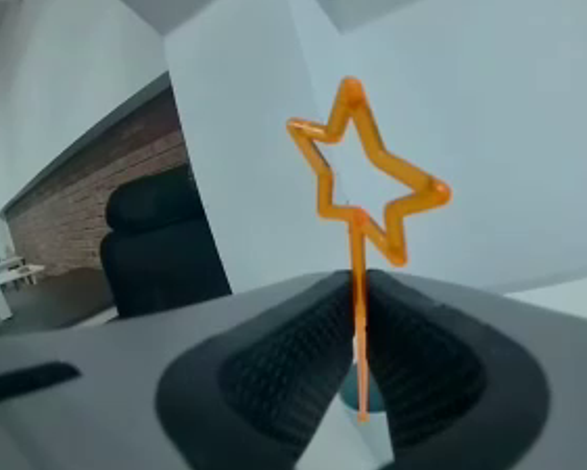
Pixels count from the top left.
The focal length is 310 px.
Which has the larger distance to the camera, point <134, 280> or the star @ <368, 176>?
Between point <134, 280> and the star @ <368, 176>, the greater distance from the camera belongs to point <134, 280>.
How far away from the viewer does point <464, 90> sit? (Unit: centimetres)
Relative to the camera, point <464, 90> sits at a depth of 51 cm.
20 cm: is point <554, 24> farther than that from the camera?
yes
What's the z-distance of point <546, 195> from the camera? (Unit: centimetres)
Relative to the camera, point <546, 195> sits at a depth of 51 cm.
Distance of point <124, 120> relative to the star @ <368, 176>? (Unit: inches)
The straight-line distance between the star @ <368, 176> and point <124, 120> is 45 in.
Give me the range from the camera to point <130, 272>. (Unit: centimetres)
Point <130, 272> sits 104 cm from the camera.
